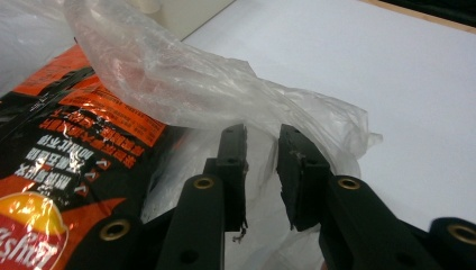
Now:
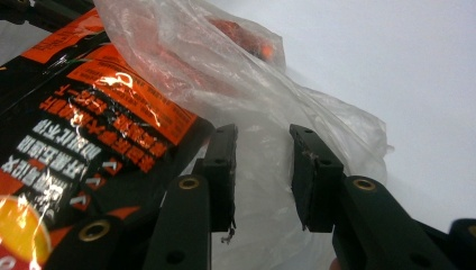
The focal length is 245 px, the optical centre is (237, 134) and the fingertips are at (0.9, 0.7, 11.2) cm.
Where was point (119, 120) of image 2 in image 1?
[105, 131]
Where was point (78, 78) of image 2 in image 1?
[68, 103]
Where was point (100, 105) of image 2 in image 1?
[89, 121]
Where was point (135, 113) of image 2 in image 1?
[117, 125]
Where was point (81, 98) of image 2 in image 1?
[73, 117]
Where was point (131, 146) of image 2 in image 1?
[116, 149]
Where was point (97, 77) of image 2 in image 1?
[83, 101]
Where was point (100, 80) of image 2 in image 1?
[86, 103]
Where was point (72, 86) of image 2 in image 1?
[64, 109]
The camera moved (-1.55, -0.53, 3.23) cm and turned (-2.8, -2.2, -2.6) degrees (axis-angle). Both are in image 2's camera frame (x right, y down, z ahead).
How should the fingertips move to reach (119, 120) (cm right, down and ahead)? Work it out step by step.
Match in image 1: (105, 131)
Lens distortion: small
Corrected for the turn = (105, 131) rotated by (2.8, 2.2, 2.6) degrees = (117, 114)
Shift in y = 114 - 120 = -6 px, too small to triangulate
Depth by eye ≈ 12.2 cm
Right of the camera = (x - centre x) × depth / focal length = (119 - 237) × 12.2 / 245 = -5.9 cm
Down from the camera = (y - centre y) × depth / focal length = (120 - 134) × 12.2 / 245 = -0.7 cm
From the fingertips = (right, down, depth) - fingertips = (-5.9, -0.7, 12.2) - (0.9, 0.7, 11.2) = (-6.8, -1.4, 1.0) cm
Is that point where the fingertips would close? no
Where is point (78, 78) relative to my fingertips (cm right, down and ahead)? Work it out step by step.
Match in image 1: (68, 103)
Lens distortion: small
Corrected for the turn = (68, 103) rotated by (2.8, 2.2, 2.6) degrees = (82, 84)
Shift in y = 84 - 78 = 6 px, too small to triangulate
Depth by eye ≈ 12.5 cm
Right of the camera = (x - centre x) × depth / focal length = (78 - 237) × 12.5 / 245 = -8.1 cm
Down from the camera = (y - centre y) × depth / focal length = (78 - 134) × 12.5 / 245 = -2.9 cm
From the fingertips = (right, down, depth) - fingertips = (-8.1, -2.9, 12.5) - (0.9, 0.7, 11.2) = (-9.0, -3.6, 1.3) cm
Is that point where the fingertips would close? no
